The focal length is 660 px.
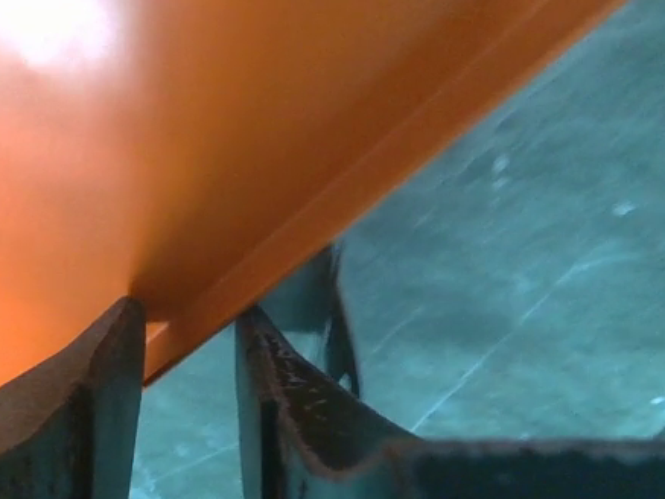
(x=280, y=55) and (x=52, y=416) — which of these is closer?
(x=52, y=416)

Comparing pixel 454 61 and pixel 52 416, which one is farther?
pixel 454 61

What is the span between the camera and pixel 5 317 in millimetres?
148

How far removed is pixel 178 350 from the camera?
0.148 metres

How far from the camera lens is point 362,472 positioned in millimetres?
40

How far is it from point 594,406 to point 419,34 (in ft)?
0.349

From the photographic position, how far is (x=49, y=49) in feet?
0.362

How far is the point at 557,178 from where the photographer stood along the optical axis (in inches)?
5.22

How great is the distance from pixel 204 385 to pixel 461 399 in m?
0.064

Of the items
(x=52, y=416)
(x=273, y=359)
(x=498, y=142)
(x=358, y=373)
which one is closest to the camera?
(x=52, y=416)

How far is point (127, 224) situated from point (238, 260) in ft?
0.082

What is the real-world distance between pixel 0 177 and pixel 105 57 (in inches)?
1.43

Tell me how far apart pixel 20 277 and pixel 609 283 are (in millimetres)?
128

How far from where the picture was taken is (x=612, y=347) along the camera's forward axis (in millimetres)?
160

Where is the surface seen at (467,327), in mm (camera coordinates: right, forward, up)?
(29, 155, -17)

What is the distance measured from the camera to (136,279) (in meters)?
0.142

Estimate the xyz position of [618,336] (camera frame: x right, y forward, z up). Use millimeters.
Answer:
(62, 159, -19)

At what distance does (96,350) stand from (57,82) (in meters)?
0.050

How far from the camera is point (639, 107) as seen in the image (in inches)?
4.91

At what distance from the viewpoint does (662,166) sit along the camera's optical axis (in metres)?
0.132

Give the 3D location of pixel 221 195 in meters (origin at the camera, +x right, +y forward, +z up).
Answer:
(-0.023, 0.131, 0.011)

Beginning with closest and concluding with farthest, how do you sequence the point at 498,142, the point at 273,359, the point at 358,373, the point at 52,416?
the point at 52,416 < the point at 273,359 < the point at 498,142 < the point at 358,373

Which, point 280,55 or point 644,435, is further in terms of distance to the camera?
point 644,435
